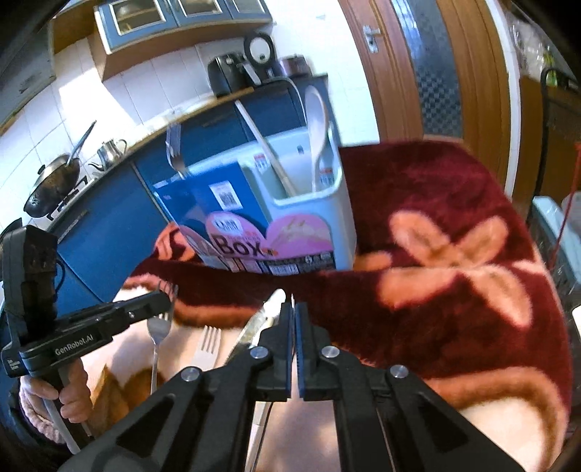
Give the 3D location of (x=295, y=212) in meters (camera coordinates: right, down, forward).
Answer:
(0.003, -0.029, 0.160)

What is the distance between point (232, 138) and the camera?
0.80 meters

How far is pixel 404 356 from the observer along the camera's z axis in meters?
0.12

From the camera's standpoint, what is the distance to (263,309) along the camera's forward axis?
0.585 ft

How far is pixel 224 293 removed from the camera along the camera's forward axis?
8.40 inches

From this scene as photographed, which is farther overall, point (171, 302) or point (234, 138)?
point (234, 138)

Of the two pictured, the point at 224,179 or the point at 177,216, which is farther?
the point at 177,216

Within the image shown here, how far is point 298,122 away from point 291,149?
105.4cm

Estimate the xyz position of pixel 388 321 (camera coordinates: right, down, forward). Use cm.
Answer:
(6.9, 4.9, 14.2)

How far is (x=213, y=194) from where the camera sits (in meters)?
0.16

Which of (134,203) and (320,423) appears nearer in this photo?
(320,423)

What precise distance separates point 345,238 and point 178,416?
168 millimetres

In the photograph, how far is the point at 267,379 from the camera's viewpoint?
6.9 cm

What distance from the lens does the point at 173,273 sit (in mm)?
273

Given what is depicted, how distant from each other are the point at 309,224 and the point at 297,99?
45.19 inches

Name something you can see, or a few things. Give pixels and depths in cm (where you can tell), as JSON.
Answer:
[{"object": "wok", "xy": [50, 185]}, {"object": "stick", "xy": [264, 145], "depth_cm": 18.6}, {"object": "fork", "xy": [174, 153], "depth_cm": 22.5}, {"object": "box stand blue cabinets", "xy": [120, 225], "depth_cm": 55.7}, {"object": "white spoon", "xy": [317, 120], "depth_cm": 15.3}, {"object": "wooden door", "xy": [468, 65]}]

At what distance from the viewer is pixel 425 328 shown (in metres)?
0.13

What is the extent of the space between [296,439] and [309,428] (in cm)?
1.2
